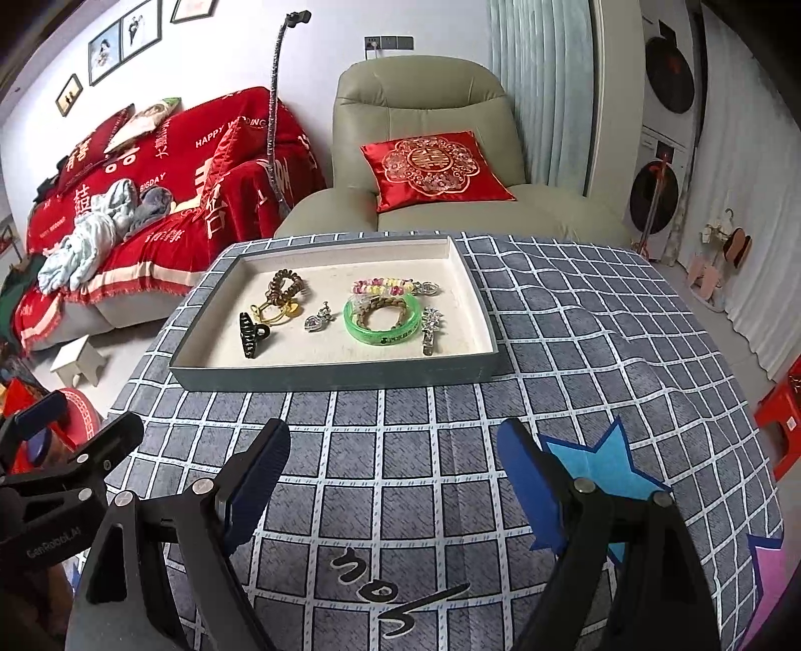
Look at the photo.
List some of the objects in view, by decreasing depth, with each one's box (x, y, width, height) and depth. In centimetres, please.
green leather armchair: [275, 56, 355, 190], 94.0 cm
red embroidered pillow: [361, 131, 155, 82], 82.6 cm
red embroidered pillow: [201, 117, 66, 77], 81.0 cm
red blanket: [14, 89, 311, 261], 74.7 cm
silver charm: [412, 281, 28, 15], 34.0 cm
colorful beaded bracelet: [352, 278, 88, 18], 31.7 cm
silver charm: [304, 301, 30, 32], 30.0 cm
silver charm: [422, 307, 21, 49], 29.8 cm
shallow gray tray: [170, 235, 328, 157], 27.9 cm
black hair claw clip: [239, 312, 31, 47], 27.6 cm
green bracelet: [343, 293, 79, 53], 27.6 cm

